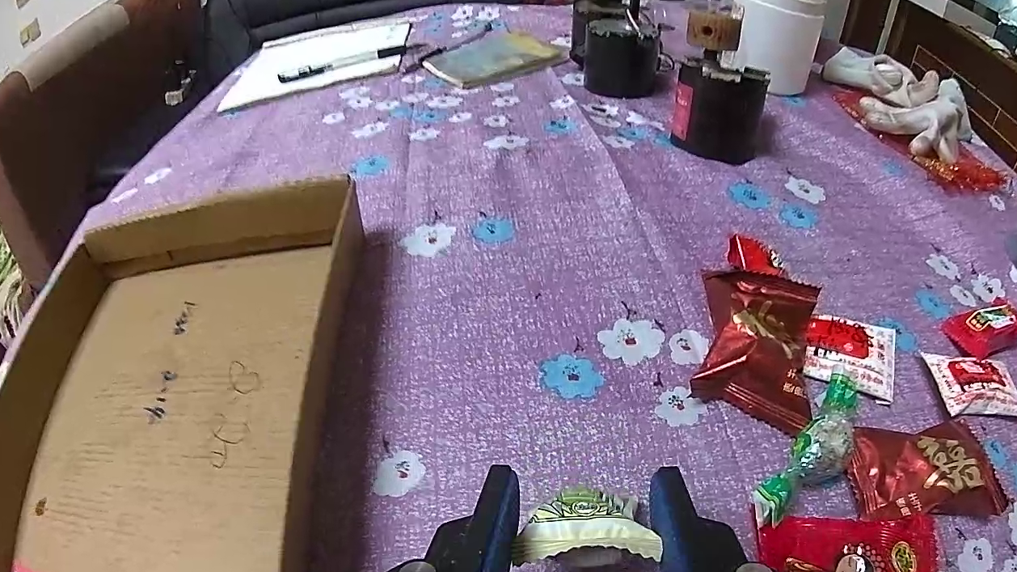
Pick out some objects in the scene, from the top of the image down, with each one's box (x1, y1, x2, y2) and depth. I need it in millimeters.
white glove: [822, 47, 939, 108], 376 mm
white glove: [859, 79, 971, 165], 324 mm
red candy packet: [728, 235, 783, 276], 222 mm
brown candy packet: [690, 270, 819, 435], 174 mm
red white packet: [803, 314, 896, 404], 191 mm
brown candy packet: [849, 420, 1008, 519], 146 mm

